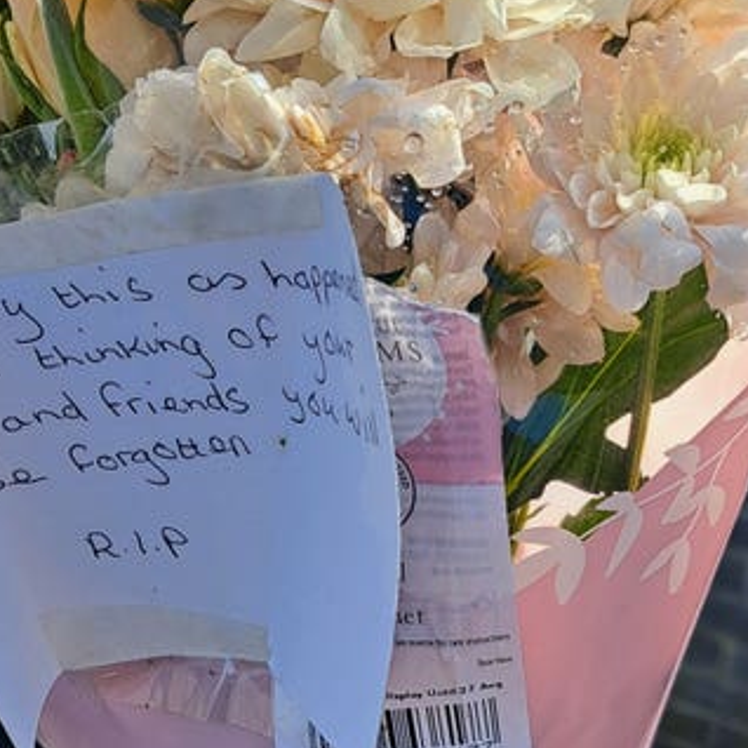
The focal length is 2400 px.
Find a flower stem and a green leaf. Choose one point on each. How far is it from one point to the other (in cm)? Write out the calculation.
Flower stem: at (59, 38), depth ≈ 61.1 cm
Green leaf: at (608, 401), depth ≈ 64.4 cm
Offset across the image ≈ 17.2 cm
Depth offset = 64.4 - 61.1 = 3.3 cm
Straight-line distance = √(offset across the image² + depth offset²) = √(17.2² + 3.3²) = 17.5 cm
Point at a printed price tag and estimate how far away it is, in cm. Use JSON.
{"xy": [436, 572], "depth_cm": 61.1}
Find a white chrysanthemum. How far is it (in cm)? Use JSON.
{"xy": [685, 161], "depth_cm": 58.7}
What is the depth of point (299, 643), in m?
0.60
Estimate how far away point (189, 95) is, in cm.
56.2
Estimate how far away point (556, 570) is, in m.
0.63
